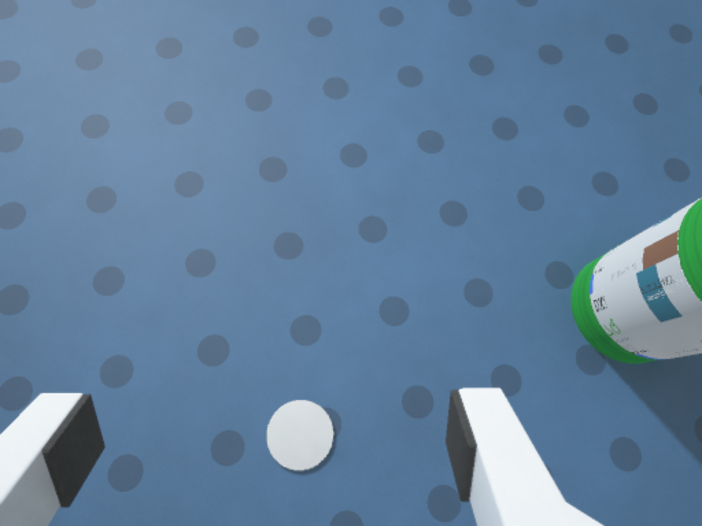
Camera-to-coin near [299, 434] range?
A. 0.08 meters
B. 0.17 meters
B

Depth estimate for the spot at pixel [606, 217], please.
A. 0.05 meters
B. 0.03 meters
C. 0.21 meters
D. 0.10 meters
C

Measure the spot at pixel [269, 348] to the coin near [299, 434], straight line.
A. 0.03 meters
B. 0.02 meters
A

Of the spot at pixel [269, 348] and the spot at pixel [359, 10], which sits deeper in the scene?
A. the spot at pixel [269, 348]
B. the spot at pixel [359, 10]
B

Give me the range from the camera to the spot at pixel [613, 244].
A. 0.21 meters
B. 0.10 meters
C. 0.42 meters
A

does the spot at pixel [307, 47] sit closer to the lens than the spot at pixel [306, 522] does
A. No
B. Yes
A

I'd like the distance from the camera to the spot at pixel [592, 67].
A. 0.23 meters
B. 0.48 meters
A

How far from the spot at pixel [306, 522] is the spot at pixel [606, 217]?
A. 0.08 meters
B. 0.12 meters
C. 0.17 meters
C

